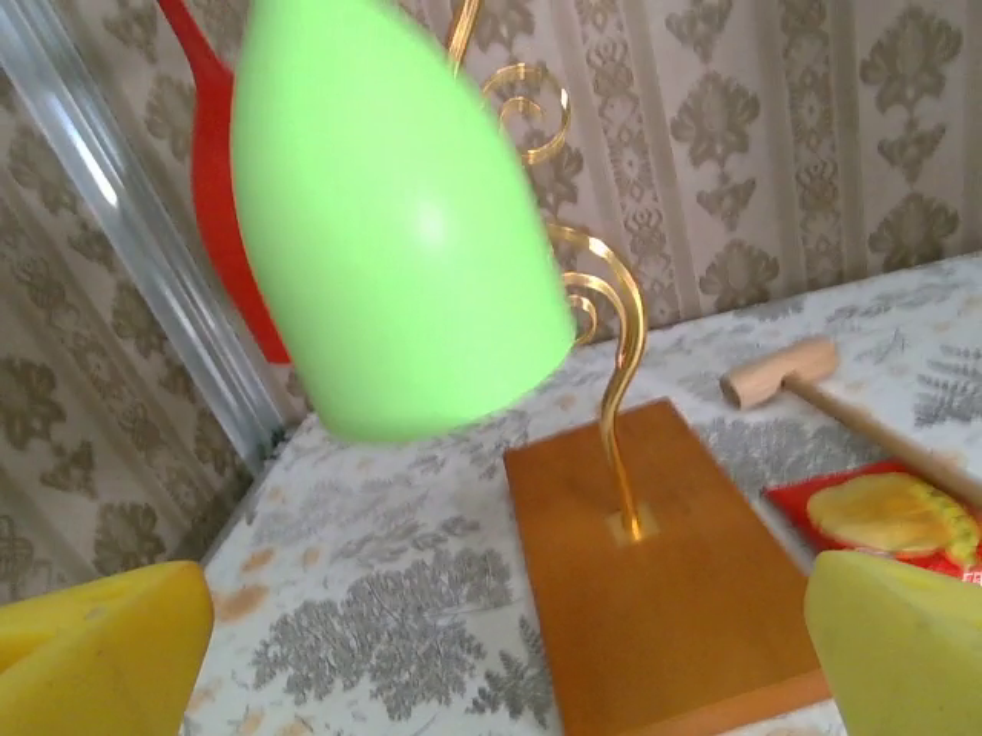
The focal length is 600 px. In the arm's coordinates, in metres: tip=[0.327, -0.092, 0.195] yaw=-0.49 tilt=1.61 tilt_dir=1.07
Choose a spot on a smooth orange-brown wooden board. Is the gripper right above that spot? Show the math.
Smooth orange-brown wooden board: pixel (677, 637)
Where the gripper would land: below the image
Error right in the image ≈ 0.031 m
Error up in the image ≈ 0.113 m
Image right, in the arm's axes = (cos(yaw), sin(yaw)) = (cos(-0.49), sin(-0.49)) = (0.882, -0.471)
Image up, in the arm's axes = (-sin(yaw), cos(yaw)) = (0.471, 0.882)
Move = error right × image right + error up × image up = 0.031 × (0.882, -0.471) + 0.113 × (0.471, 0.882) = (0.081, 0.085) m
New position = tip + move = (0.327, -0.092) + (0.081, 0.085) = (0.408, -0.007) m
Distance to move = √(0.081² + 0.085²) = 0.117 m
Lined up (within 0.02 m)? 0.117 ≥ 0.02, so no
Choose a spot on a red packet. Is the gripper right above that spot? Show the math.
Red packet: pixel (892, 514)
Where the gripper would land: below the image
Error right in the image ≈ 0.139 m
Error up in the image ≈ 0.147 m
Image right, in the arm's axes = (cos(yaw), sin(yaw)) = (cos(-0.49), sin(-0.49)) = (0.882, -0.471)
Image up, in the arm's axes = (-sin(yaw), cos(yaw)) = (0.471, 0.882)
Move = error right × image right + error up × image up = 0.139 × (0.882, -0.471) + 0.147 × (0.471, 0.882) = (0.192, 0.064) m
New position = tip + move = (0.327, -0.092) + (0.192, 0.064) = (0.519, -0.028) m
Distance to move = √(0.192² + 0.064²) = 0.202 m
Lined up (within 0.02 m)? 0.202 ≥ 0.02, so no
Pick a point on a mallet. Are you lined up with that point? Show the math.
Mallet: pixel (792, 368)
Where the gripper would land: below the image
Error right in the image ≈ 0.155 m
Error up in the image ≈ 0.282 m
Image right, in the arm's axes = (cos(yaw), sin(yaw)) = (cos(-0.49), sin(-0.49)) = (0.882, -0.471)
Image up, in the arm's axes = (-sin(yaw), cos(yaw)) = (0.471, 0.882)
Move = error right × image right + error up × image up = 0.155 × (0.882, -0.471) + 0.282 × (0.471, 0.882) = (0.270, 0.176) m
New position = tip + move = (0.327, -0.092) + (0.270, 0.176) = (0.597, 0.084) m
Distance to move = √(0.270² + 0.176²) = 0.322 m
Lined up (within 0.02 m)? 0.322 ≥ 0.02, so no
